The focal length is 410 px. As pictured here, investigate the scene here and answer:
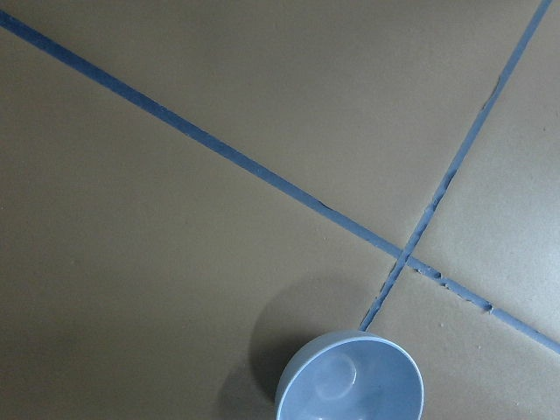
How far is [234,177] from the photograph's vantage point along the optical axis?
34.1 cm

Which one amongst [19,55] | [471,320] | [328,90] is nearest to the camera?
[19,55]

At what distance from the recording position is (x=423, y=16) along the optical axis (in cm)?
36.3

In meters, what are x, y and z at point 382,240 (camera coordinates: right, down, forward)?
(0.098, 0.027, 0.388)

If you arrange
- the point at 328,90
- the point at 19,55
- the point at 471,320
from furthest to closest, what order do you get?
1. the point at 471,320
2. the point at 328,90
3. the point at 19,55

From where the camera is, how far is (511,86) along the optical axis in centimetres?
39.8

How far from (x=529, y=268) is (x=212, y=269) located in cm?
34.3

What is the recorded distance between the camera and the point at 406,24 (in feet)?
1.18

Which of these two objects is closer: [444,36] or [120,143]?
[120,143]

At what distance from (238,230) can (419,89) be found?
209mm

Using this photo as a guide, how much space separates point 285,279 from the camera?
1.207 ft

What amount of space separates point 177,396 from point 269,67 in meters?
0.29

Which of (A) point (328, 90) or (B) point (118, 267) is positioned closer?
(B) point (118, 267)

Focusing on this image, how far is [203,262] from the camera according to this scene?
345 millimetres

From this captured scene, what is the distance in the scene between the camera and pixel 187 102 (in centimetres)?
32.2

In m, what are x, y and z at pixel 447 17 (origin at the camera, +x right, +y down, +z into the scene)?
(0.152, -0.177, 0.369)

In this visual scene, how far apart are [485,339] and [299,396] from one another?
221 millimetres

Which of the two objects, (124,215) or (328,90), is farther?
(328,90)

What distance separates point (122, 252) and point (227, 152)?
11.7 cm

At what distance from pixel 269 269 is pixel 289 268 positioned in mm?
19

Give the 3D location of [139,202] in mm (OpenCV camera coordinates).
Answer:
(-112, -8, 324)

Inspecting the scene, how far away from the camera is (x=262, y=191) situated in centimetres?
34.9

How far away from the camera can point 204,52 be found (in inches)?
12.57
